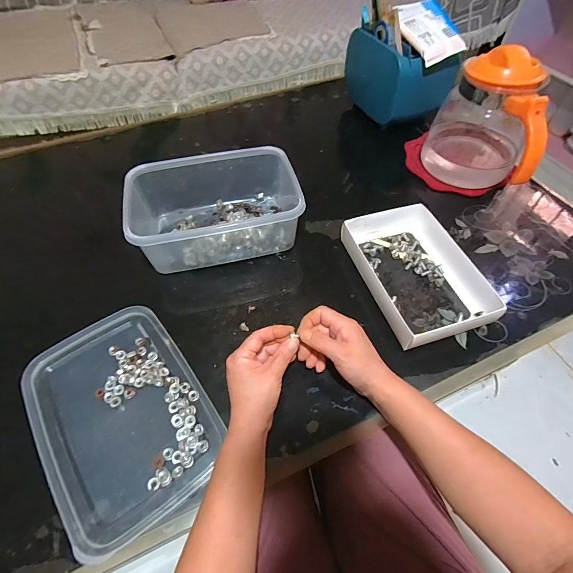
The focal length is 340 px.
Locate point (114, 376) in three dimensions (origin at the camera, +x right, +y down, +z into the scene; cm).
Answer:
(-20.5, 10.7, 40.5)

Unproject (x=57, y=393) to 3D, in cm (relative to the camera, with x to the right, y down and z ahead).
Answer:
(-26.7, 12.5, 39.8)

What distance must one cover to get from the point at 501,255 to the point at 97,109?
45.86 inches

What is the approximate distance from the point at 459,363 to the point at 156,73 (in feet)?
3.777

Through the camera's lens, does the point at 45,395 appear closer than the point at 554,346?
Yes

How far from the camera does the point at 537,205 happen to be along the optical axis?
57.7 centimetres

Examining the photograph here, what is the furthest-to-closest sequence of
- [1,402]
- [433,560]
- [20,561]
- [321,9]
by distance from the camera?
1. [321,9]
2. [1,402]
3. [433,560]
4. [20,561]

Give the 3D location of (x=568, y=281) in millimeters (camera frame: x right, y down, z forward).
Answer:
(411, -8, 496)

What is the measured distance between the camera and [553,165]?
1.356 meters

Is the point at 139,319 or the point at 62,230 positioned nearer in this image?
the point at 139,319

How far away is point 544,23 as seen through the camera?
1.309 meters

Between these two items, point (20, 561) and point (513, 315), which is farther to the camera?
point (513, 315)

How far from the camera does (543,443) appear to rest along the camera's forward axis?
0.779 meters

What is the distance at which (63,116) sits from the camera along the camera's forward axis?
40.32 inches

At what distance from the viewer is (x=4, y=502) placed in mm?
335

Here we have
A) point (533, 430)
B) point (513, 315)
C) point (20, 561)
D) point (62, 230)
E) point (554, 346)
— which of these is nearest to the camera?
point (20, 561)

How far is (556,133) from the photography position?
1391mm

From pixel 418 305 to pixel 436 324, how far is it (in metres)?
0.035

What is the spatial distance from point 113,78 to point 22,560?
3.754 feet

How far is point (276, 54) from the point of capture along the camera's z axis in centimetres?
113.3

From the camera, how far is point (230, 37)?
1109 mm

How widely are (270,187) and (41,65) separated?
3.031 ft

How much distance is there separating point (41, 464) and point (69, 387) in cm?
8.3
